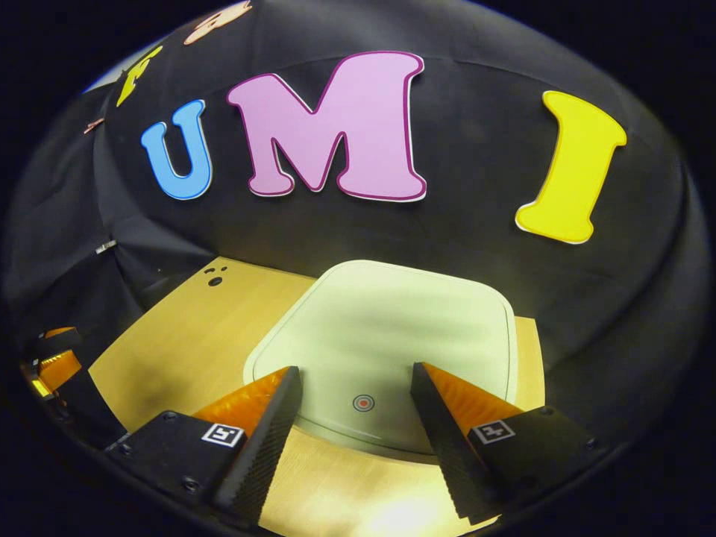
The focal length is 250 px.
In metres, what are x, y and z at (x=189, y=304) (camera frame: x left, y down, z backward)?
(0.458, 0.108, -0.526)

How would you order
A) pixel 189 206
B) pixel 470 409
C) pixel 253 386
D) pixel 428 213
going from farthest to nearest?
pixel 189 206, pixel 428 213, pixel 253 386, pixel 470 409

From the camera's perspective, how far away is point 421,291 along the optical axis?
0.218 metres

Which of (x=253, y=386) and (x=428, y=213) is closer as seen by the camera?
(x=253, y=386)

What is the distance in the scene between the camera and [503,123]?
198 millimetres

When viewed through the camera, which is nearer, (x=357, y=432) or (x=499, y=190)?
(x=357, y=432)

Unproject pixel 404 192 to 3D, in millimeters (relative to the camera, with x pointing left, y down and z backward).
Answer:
(-66, -123, -320)

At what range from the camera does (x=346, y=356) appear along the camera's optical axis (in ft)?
0.538

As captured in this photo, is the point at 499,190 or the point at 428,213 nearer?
the point at 499,190

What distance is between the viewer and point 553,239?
0.909 feet

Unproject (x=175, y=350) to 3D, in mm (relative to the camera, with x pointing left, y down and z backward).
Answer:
(411, 207, -389)

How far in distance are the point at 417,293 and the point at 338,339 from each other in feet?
0.289

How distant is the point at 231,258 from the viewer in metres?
0.652

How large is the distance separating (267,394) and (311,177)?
1.112 ft

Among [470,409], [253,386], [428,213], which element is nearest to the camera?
[470,409]

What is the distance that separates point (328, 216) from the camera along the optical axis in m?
0.400

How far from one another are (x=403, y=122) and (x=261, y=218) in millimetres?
343

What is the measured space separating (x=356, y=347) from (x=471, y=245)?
0.279 meters

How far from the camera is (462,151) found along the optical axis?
0.250 metres

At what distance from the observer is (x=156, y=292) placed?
60.6cm

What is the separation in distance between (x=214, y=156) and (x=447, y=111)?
40.9 centimetres

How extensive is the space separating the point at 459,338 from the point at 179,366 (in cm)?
51.3

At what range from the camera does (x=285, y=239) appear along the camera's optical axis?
48.4 cm
